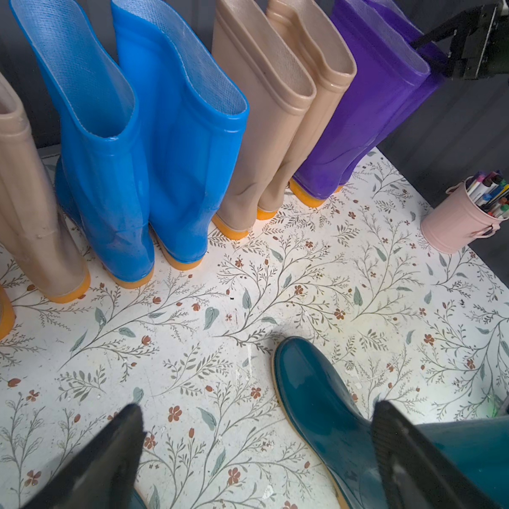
Reading the image from right to left, which do you come to first, the blue boot at pixel x=101, y=183 or the purple boot at pixel x=392, y=71? -> the purple boot
Which fits the blank to make this false, farther from or closer to: 'the purple boot at pixel x=392, y=71 is ___ the camera than the blue boot at pixel x=101, y=183'? -> closer to
In a camera frame with z pointing forward, is the z-offset from the purple boot at pixel x=392, y=71 to the blue boot at pixel x=101, y=183 positive or negative? -> negative
If the picture were rotated 90 degrees clockwise, would the blue boot at pixel x=101, y=183 appear below or above the purple boot at pixel x=392, y=71? -> above
In standard image coordinates, where y grows downward, which of the blue boot at pixel x=101, y=183 or the purple boot at pixel x=392, y=71 has the larger y value? -> the blue boot
If your eyes travel up the frame, which of the purple boot at pixel x=392, y=71 or the blue boot at pixel x=101, y=183 is the final one they meet? -> the purple boot
